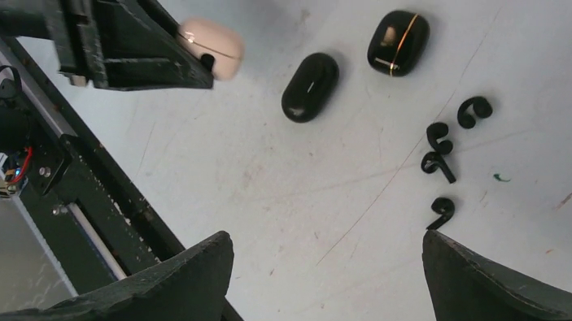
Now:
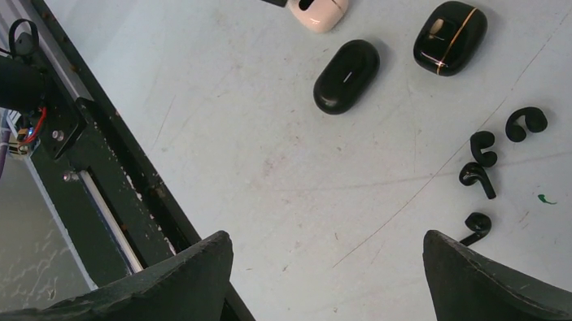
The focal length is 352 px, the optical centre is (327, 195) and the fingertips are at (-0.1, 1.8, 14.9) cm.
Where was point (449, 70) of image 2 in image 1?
[401, 71]
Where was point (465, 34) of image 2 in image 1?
[411, 37]
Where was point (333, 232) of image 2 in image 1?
[313, 232]
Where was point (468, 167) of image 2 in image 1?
[428, 157]
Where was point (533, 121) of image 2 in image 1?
[480, 109]
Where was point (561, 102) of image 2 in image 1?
[502, 90]
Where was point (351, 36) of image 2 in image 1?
[311, 50]
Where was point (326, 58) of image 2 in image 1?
[291, 72]
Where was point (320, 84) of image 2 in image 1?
[287, 97]
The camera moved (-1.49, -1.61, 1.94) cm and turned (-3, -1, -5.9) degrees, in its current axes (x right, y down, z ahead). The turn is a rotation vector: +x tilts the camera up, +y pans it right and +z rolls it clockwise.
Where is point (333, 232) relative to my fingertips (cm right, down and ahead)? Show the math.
Match in image 1: (313, 232)
Lens distortion: small
Corrected for the turn = (313, 232) rotated by (3, 1, 5.9) degrees = (316, 212)
Shift in y = 212 - 232 = -20 px
Pixels from centre = 212 - 195 = 17 px
Depth = (focal length * move down - pixels from centre * move ahead) / shift = (352 * (-1.61) - 17 * 1.94) / (-20) = (-566.72 - 32.98) / (-20) = -599.7 / (-20) = 30.0 cm
Right of the camera = (x - centre x) * depth / focal length = (333 - 327) * 30.0 / 352 = 0.5 cm
Down from the camera = (y - centre y) * depth / focal length = (232 - 195) * 30.0 / 352 = 3.2 cm
From the fingertips = (right, down, depth) - fingertips = (0.5, 3.2, 30.0) - (-0.1, 1.8, 14.9) = (0.6, 1.4, 15.1) cm
Would the fingertips close on that exact spot? no
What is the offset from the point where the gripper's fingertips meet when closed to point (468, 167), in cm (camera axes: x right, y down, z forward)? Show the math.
Match in image 1: (428, 157)
Lens distortion: small
Corrected for the turn = (428, 157) rotated by (3, 1, 5.9) degrees = (440, 149)
Shift in x = 440 - 468 = -28 px
Pixels from centre = 440 - 327 = 113 px
Depth = (focal length * move right - pixels from centre * move ahead) / shift = (352 * (-1.49) - 113 * 1.94) / (-28) = (-524.48 - 219.22) / (-28) = -743.7 / (-28) = 26.6 cm
Right of the camera = (x - centre x) * depth / focal length = (468 - 327) * 26.6 / 352 = 10.7 cm
Down from the camera = (y - centre y) * depth / focal length = (167 - 195) * 26.6 / 352 = -2.1 cm
From the fingertips = (right, down, depth) - fingertips = (10.7, -2.1, 26.6) - (-0.1, 1.8, 14.9) = (10.8, -3.9, 11.7) cm
Would the fingertips close on that exact spot? no
